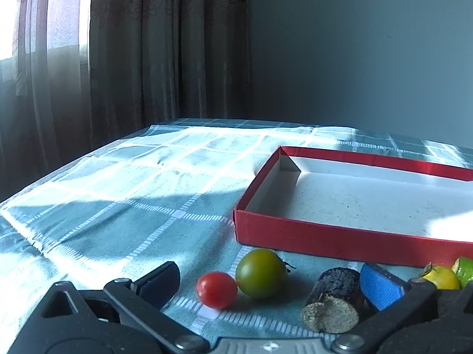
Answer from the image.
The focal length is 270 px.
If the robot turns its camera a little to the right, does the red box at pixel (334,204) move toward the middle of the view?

yes

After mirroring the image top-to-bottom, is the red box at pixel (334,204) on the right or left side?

right

